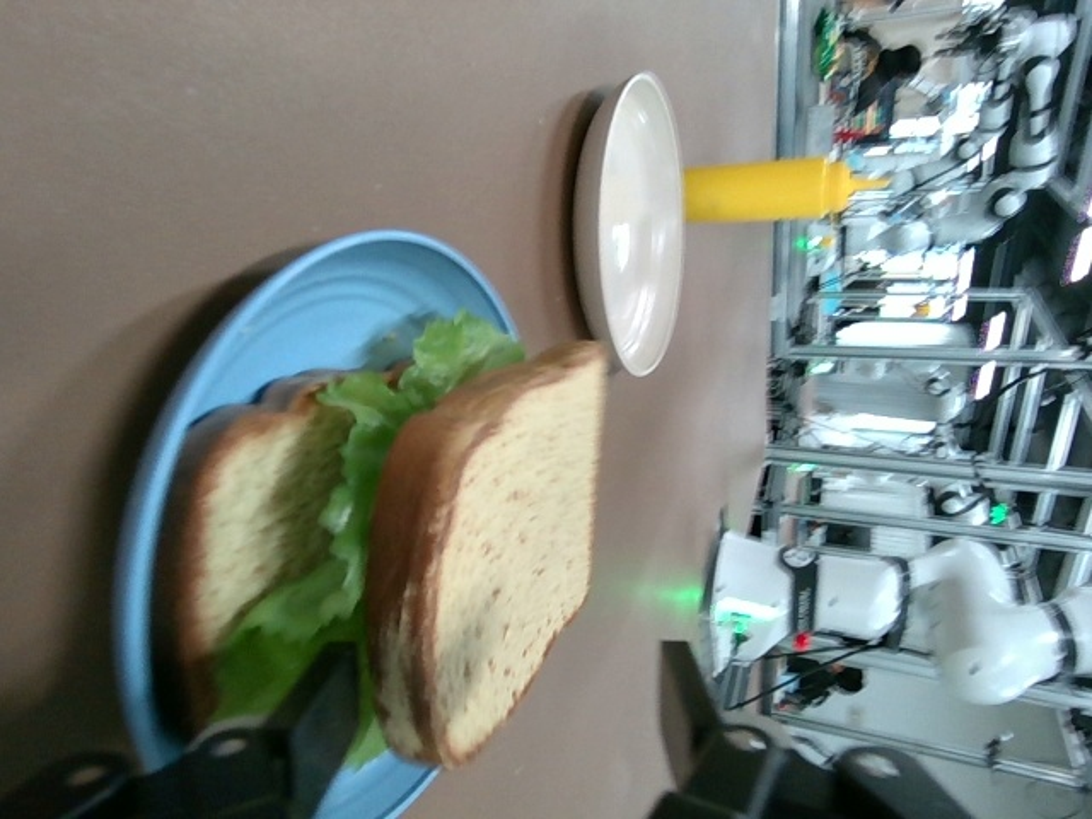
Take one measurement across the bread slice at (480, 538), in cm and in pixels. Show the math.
Physical size ≈ 11.6 cm
Endpoints: (462, 761), (495, 370)
Apparent size = √((495 − 462)² + (761 − 370)²) = 392 px
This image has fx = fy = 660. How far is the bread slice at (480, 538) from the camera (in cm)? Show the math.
Depth = focal length × physical size ÷ apparent size = 660 × 11.6 ÷ 392 = 19.5 cm
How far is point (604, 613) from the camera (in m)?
0.52
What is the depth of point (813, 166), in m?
0.53
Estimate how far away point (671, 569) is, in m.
0.74
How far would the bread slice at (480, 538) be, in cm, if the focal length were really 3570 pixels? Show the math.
Depth = focal length × physical size ÷ apparent size = 3570 × 11.6 ÷ 392 = 105.6 cm
